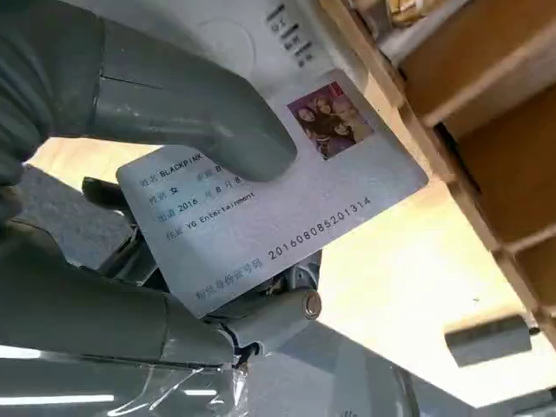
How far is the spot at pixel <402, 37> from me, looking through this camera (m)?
0.124 meters.
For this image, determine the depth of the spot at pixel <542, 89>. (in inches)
5.5 inches.
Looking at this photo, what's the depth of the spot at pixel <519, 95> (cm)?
14.1 centimeters.
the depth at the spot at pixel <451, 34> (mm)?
118 millimeters.
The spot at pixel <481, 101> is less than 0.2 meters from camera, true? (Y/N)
Y.
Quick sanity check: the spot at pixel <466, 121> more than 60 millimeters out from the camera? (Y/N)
Y.
